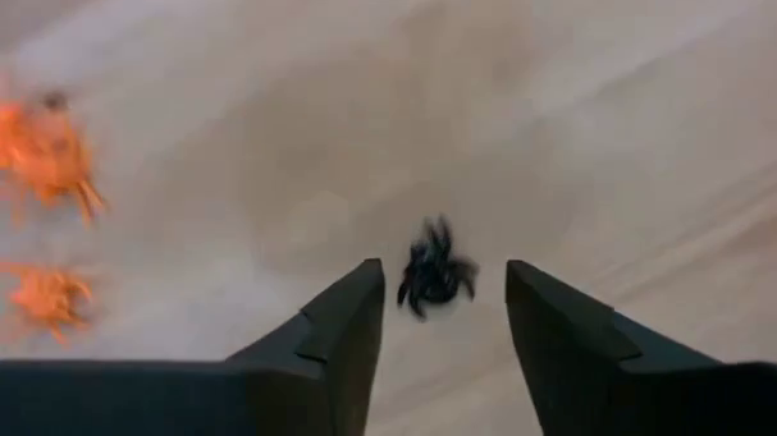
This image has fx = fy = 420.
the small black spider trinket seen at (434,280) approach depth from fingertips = 18 mm.
